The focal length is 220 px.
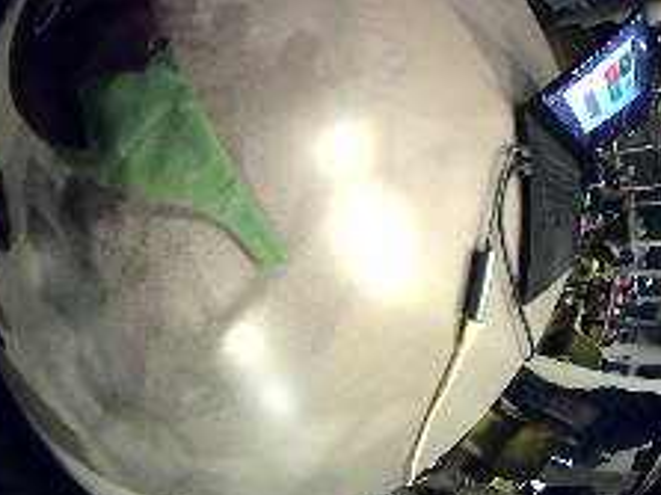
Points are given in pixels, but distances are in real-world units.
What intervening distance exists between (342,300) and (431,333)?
88 millimetres

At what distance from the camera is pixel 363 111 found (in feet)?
0.394

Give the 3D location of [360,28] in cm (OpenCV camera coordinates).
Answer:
(1.6, -15.3, 10.8)

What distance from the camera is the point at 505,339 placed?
0.223 m

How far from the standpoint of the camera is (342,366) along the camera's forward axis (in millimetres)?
141

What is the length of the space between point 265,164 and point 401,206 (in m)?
0.088

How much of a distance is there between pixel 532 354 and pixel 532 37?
0.669 m

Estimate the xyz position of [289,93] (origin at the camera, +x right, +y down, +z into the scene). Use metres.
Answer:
(-0.026, -0.083, 0.104)

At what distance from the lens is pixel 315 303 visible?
0.422 ft

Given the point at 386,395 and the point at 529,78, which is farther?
the point at 529,78

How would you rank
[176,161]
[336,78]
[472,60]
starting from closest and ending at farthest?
[176,161] → [336,78] → [472,60]

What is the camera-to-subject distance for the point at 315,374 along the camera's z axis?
0.444ft

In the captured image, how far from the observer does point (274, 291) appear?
0.119 m

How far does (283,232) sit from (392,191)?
73 mm

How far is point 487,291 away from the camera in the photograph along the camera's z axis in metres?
0.161

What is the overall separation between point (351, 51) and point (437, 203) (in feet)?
0.410

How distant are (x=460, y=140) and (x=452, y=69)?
0.073 m

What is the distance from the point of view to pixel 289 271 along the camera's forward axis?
0.120 metres

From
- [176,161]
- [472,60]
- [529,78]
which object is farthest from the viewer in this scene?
[529,78]

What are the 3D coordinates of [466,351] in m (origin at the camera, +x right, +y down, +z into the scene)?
(0.118, 0.101, 0.175)

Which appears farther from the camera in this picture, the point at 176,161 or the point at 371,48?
the point at 371,48

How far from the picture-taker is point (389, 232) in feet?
0.455
